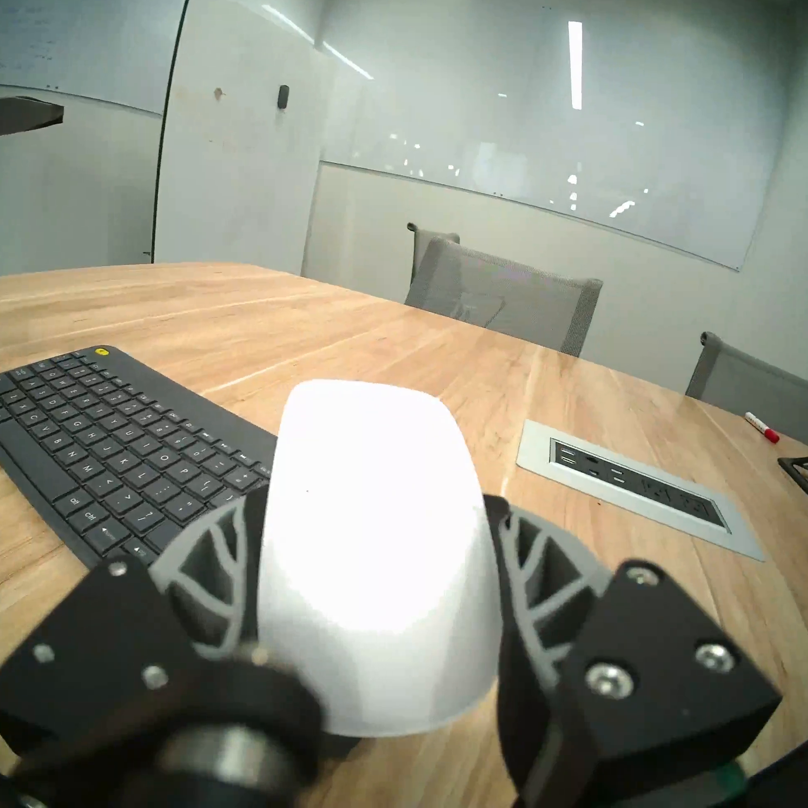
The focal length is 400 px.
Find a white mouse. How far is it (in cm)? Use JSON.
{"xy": [380, 581], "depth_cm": 8.6}
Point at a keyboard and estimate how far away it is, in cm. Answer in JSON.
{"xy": [118, 456], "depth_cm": 22.2}
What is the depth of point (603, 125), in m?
2.07
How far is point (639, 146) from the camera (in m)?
2.02
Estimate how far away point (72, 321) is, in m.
0.43
